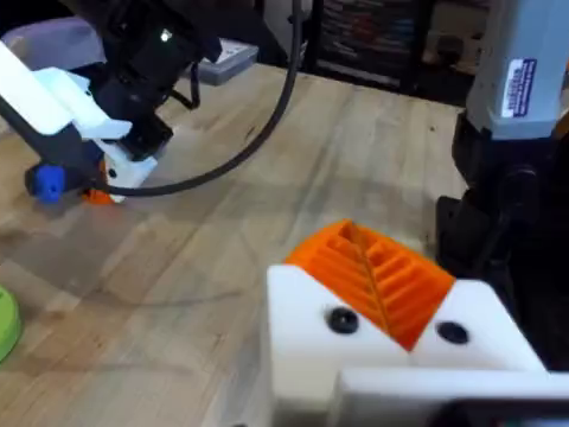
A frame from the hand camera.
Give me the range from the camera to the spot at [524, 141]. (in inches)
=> 15 in.
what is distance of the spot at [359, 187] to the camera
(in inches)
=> Around 22 in.
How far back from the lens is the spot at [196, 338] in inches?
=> Approximately 13 in.
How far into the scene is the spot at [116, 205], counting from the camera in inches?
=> Roughly 18 in from the viewpoint.
